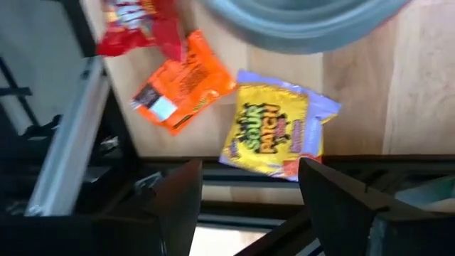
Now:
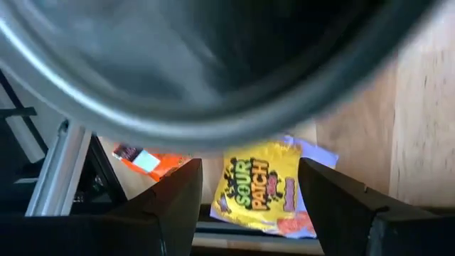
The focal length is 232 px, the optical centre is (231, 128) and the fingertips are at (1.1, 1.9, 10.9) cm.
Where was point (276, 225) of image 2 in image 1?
[281, 167]
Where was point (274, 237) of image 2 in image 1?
[277, 182]
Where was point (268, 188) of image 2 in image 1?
[277, 131]
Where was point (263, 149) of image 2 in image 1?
[274, 96]
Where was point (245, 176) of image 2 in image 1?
[256, 120]
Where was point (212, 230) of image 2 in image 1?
[220, 178]
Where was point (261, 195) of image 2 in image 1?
[270, 138]
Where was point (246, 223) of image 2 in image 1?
[253, 167]
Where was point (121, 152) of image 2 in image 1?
[140, 98]
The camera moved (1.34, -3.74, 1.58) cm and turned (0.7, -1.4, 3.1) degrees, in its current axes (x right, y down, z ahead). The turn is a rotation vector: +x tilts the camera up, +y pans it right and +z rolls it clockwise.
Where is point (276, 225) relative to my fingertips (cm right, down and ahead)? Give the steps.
In image 1: (281, 167)
Lens distortion: small
Corrected for the turn = (281, 167) rotated by (-0.7, 1.4, -3.1) degrees = (289, 167)
Shift in y = 167 − 225 = -58 px
Pixels from centre = 167 − 128 = 39 px
Depth = (focal length × move down − pixels from centre × move ahead) ÷ shift = (232 × (-3.74) − 39 × 1.58) ÷ (-58) = (-867.68 − 61.62) ÷ (-58) = -929.3 ÷ (-58) = 16.0 cm
Right of the camera = (x − centre x) × depth ÷ focal length = (276 − 231) × 16.0 ÷ 232 = 3.1 cm
Down from the camera = (y − centre y) × depth ÷ focal length = (225 − 128) × 16.0 ÷ 232 = 6.7 cm
From the fingertips = (right, down, depth) − fingertips = (3.1, 6.7, 16.0) − (1.1, 1.9, 10.9) = (2.0, 4.8, 5.1) cm
If I closed now, would that point be between the fingertips? no
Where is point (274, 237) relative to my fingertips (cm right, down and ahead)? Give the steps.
In image 1: (277, 182)
Lens distortion: small
Corrected for the turn = (277, 182) rotated by (-0.7, 1.4, -3.1) degrees = (286, 183)
Shift in y = 183 − 237 = -54 px
Pixels from centre = 183 − 128 = 55 px
Depth = (focal length × move down − pixels from centre × move ahead) ÷ shift = (232 × (-3.74) − 55 × 1.58) ÷ (-54) = (-867.68 − 86.9) ÷ (-54) = -954.58 ÷ (-54) = 17.7 cm
Right of the camera = (x − centre x) × depth ÷ focal length = (274 − 231) × 17.7 ÷ 232 = 3.3 cm
Down from the camera = (y − centre y) × depth ÷ focal length = (237 − 128) × 17.7 ÷ 232 = 8.3 cm
From the fingertips = (right, down, depth) − fingertips = (3.3, 8.3, 17.7) − (1.1, 1.9, 10.9) = (2.2, 6.4, 6.8) cm
If I closed now, would that point be between the fingertips? no
